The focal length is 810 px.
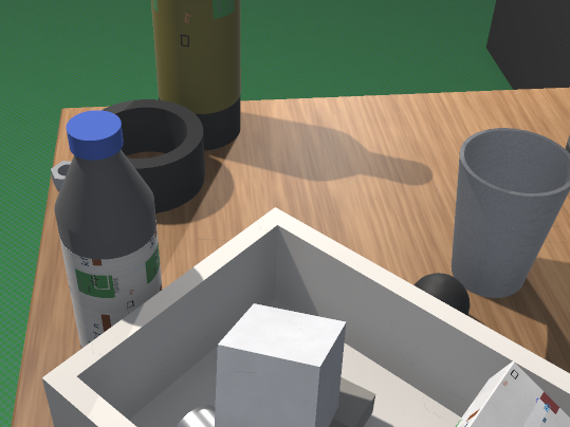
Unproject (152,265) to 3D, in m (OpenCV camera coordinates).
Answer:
(-0.082, 0.032, 0.497)

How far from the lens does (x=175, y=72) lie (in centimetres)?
69.2

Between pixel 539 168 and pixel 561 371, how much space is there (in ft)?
0.596

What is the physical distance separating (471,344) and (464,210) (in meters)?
0.121

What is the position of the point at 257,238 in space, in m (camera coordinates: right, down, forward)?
(-0.018, 0.017, 0.540)

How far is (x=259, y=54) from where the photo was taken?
2715mm

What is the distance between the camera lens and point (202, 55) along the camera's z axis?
67.7 centimetres

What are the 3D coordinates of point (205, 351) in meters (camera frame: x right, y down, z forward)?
(-0.054, 0.094, 0.550)

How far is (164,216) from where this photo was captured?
668mm

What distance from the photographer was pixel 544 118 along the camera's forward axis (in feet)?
2.625

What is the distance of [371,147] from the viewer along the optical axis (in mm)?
754

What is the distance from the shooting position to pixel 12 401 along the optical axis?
161.0 centimetres

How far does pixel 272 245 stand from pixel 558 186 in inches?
8.17

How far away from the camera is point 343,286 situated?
0.537 m

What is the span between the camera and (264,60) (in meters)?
2.683
